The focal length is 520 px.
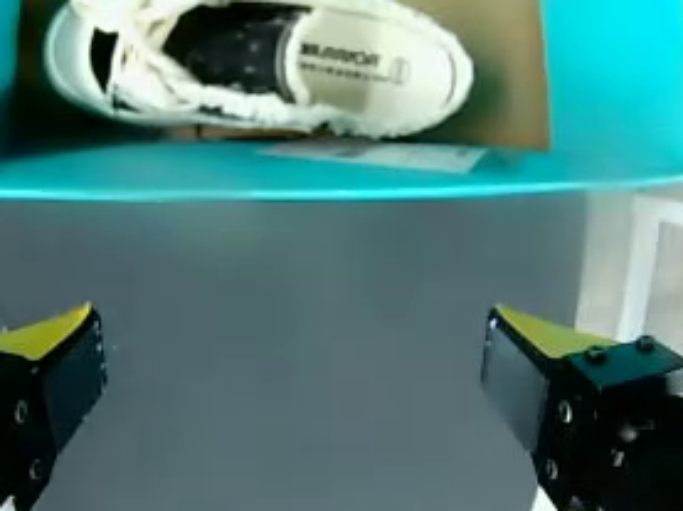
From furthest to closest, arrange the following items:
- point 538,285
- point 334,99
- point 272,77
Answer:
point 538,285 → point 334,99 → point 272,77

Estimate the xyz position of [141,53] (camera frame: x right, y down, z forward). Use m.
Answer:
(-0.103, -0.101, 0.238)

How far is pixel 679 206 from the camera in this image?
47.1cm

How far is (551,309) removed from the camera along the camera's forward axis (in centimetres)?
39.1

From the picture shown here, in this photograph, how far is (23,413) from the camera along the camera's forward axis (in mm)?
77

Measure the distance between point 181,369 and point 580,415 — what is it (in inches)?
13.17

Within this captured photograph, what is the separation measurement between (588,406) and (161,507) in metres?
0.427

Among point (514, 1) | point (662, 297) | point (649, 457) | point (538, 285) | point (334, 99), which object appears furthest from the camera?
point (662, 297)

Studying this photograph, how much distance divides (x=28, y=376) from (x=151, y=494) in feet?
1.271

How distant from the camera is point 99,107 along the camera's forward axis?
0.277 m

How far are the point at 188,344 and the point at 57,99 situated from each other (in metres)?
0.198

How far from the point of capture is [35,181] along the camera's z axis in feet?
0.636

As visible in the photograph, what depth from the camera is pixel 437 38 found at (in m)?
0.284

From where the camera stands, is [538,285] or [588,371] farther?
[538,285]

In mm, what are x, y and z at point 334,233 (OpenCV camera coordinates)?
(-5, -15, 357)

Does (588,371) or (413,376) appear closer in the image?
(588,371)

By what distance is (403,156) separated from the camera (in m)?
0.257

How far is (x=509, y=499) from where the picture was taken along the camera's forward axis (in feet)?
1.441

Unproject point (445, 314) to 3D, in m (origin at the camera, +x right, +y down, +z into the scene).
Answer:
(0.076, 0.045, 0.381)

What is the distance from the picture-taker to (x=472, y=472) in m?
0.423

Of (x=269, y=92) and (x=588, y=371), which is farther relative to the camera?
(x=269, y=92)

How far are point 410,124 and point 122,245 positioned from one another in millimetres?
213

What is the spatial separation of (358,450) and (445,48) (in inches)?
12.07
